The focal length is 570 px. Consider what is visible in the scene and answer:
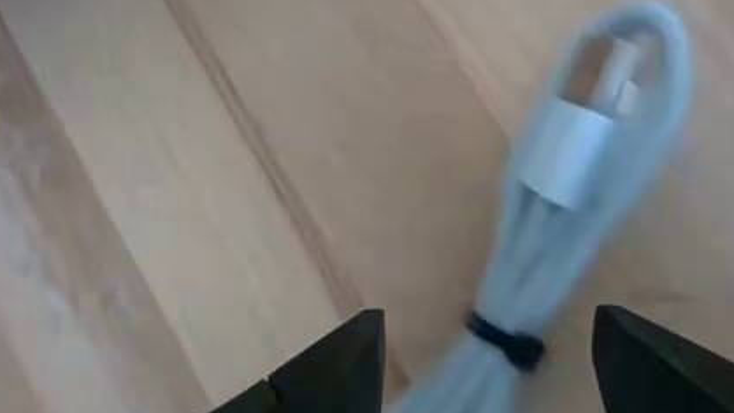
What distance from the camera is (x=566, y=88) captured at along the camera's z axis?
0.367 ft

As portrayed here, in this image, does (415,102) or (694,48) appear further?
(415,102)

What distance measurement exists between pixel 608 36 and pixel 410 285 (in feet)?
0.215

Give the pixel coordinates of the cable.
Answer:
(561, 255)

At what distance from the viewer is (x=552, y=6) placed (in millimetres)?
114

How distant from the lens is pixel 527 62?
11.6cm

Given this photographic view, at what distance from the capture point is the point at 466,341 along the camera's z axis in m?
0.118

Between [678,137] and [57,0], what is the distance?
156mm

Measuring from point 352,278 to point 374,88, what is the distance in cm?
4.2

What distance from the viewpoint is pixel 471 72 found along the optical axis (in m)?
0.120

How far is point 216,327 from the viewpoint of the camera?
0.141 metres

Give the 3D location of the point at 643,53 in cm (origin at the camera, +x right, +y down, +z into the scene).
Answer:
(5.4, -3.0, 10.7)

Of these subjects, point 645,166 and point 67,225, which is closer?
point 645,166

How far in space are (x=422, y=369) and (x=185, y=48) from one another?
0.096 meters

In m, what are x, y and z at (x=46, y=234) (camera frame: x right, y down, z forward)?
(-0.084, 0.008, 0.160)

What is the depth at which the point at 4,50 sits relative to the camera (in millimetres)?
166

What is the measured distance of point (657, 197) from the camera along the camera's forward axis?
0.106 m
